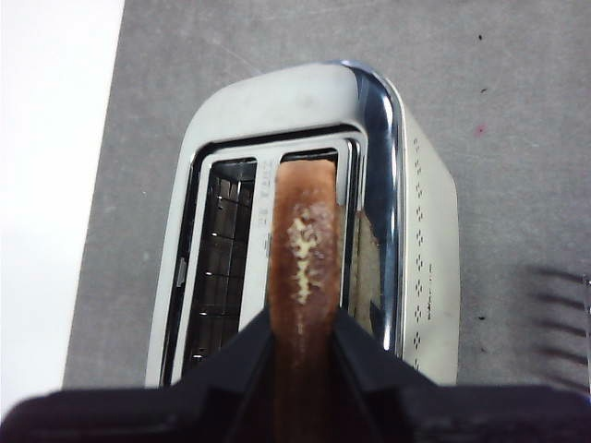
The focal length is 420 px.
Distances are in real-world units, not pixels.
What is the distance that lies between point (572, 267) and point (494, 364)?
0.094m

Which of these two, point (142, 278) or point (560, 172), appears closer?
point (560, 172)

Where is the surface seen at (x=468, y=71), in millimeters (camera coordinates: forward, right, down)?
(384, 151, -137)

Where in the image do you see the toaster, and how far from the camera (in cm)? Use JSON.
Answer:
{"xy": [276, 101], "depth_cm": 25.5}

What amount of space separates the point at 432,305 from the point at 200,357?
5.72 inches

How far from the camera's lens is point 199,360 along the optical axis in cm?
26.1

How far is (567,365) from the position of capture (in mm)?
304

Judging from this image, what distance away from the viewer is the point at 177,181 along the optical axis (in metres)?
0.288

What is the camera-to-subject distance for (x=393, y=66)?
0.423 m

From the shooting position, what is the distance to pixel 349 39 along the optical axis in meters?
0.457

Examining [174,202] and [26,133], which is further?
[26,133]

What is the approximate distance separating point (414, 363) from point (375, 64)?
1.058ft

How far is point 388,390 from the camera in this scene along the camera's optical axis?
0.064 meters

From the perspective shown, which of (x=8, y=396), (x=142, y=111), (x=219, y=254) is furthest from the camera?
(x=142, y=111)

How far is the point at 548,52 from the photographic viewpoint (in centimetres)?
35.3

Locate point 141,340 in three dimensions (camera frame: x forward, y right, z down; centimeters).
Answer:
(52.3, -20.0, 14.7)

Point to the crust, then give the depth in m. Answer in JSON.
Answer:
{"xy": [305, 249], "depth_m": 0.100}

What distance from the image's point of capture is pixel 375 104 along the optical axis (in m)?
0.220

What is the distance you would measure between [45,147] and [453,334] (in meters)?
0.564
